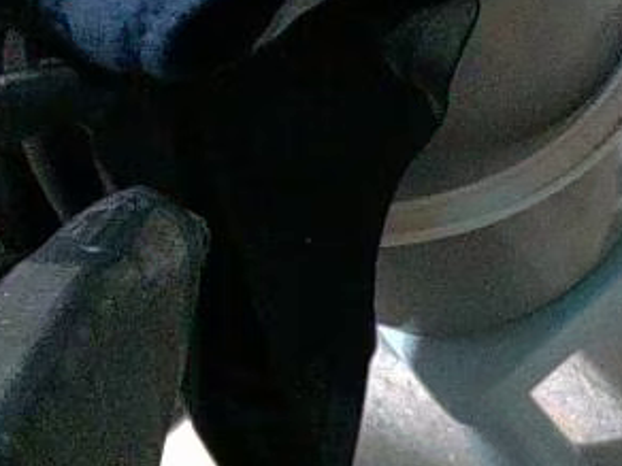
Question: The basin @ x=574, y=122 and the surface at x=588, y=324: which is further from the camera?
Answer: surface at x=588, y=324

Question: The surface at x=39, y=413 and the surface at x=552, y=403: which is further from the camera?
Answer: surface at x=552, y=403

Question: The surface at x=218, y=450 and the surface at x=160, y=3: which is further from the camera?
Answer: surface at x=218, y=450

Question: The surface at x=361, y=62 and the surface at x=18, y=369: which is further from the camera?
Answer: surface at x=361, y=62

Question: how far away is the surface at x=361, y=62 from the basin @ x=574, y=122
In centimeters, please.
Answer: 14.7

